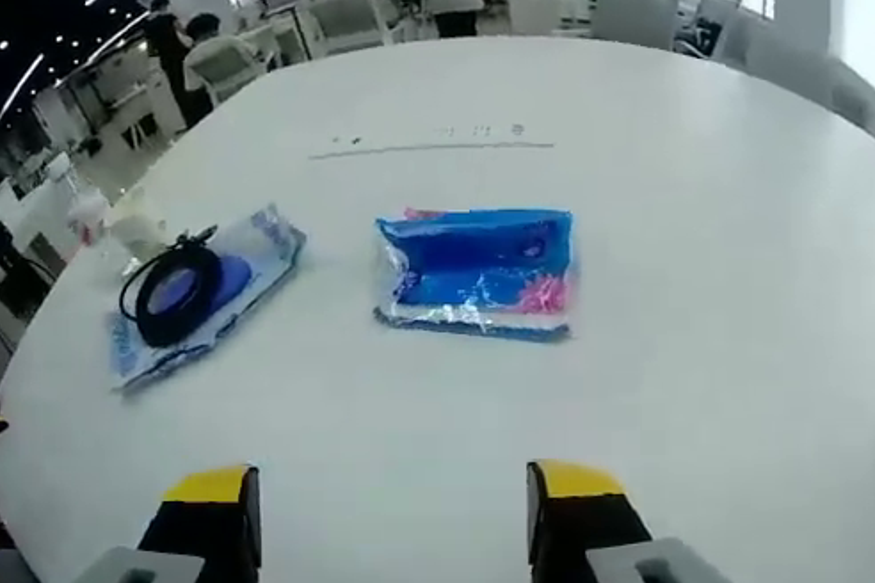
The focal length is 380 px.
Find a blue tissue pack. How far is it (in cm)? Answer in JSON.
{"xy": [479, 269], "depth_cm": 24.7}
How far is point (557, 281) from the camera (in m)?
0.229
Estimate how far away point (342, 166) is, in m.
0.406
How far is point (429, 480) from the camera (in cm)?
18.1
